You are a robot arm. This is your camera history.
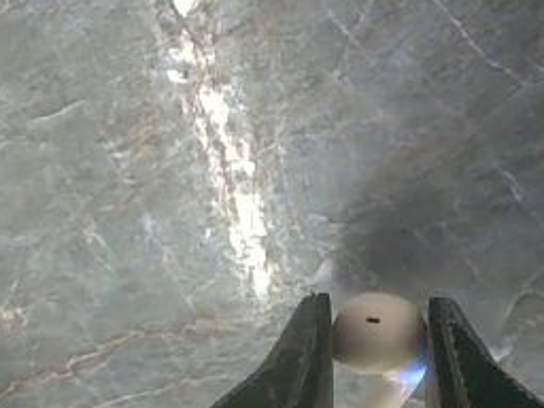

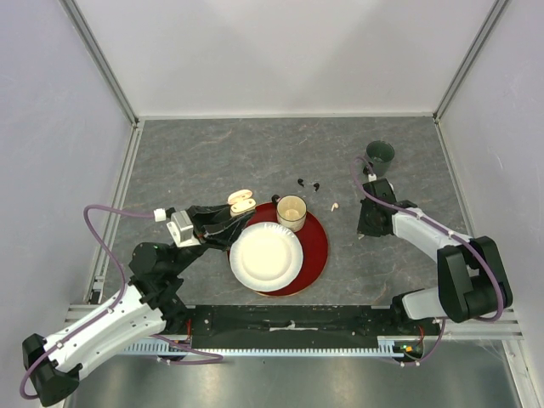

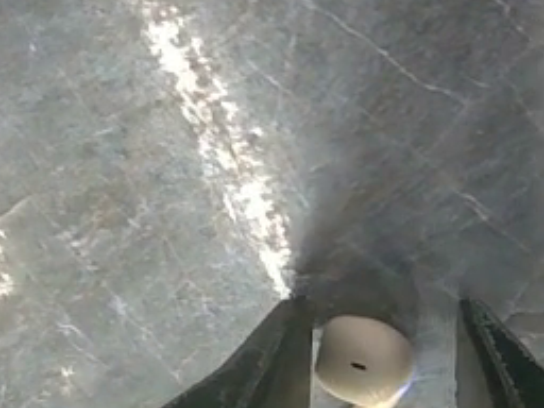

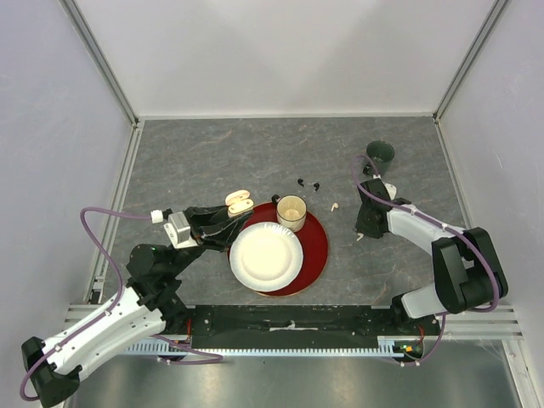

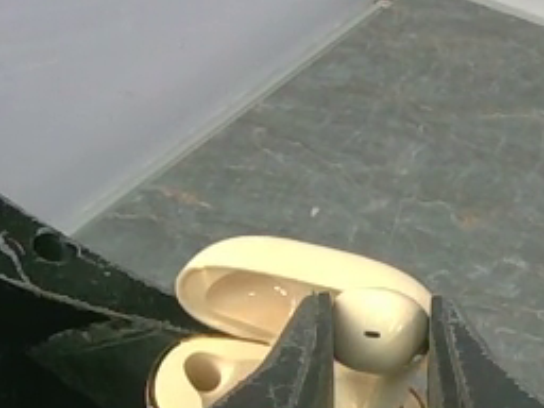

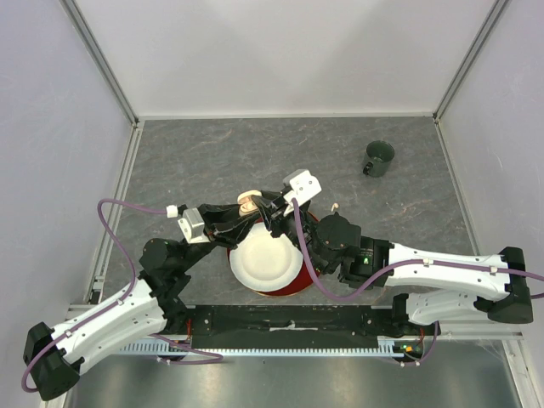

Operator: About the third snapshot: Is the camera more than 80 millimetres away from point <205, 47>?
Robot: Yes
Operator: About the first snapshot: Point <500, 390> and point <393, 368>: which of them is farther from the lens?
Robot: Point <393, 368> is deeper.
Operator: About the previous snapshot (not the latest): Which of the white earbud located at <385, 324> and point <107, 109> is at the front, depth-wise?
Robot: Going with the white earbud located at <385, 324>.
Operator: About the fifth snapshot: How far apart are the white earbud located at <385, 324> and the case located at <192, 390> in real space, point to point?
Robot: 40 millimetres or so.
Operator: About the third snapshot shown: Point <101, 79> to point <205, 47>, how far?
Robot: Looks like 19 millimetres.
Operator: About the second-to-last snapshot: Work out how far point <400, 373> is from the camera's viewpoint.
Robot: Roughly 149 millimetres from the viewpoint.
